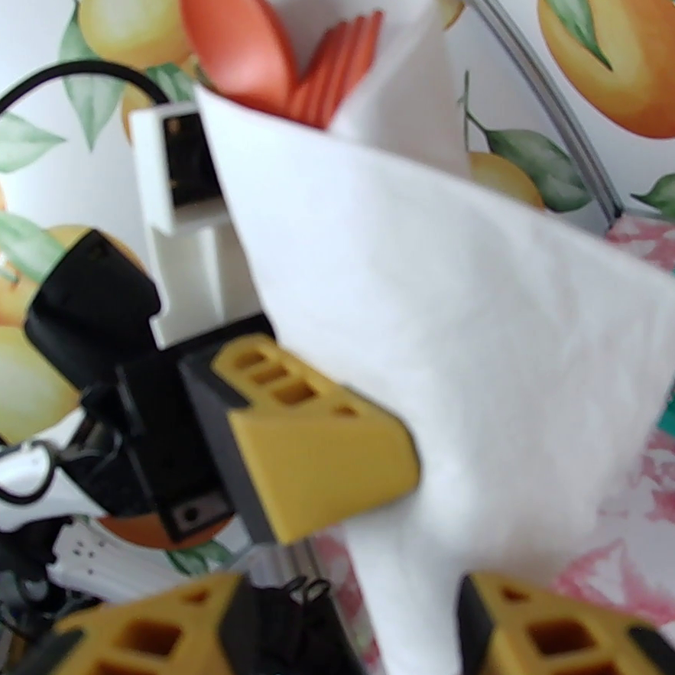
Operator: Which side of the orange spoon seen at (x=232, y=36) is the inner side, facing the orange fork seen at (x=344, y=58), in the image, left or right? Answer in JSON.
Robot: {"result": "right"}
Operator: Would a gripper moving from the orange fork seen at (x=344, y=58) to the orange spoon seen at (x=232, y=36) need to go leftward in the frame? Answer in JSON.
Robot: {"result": "yes"}
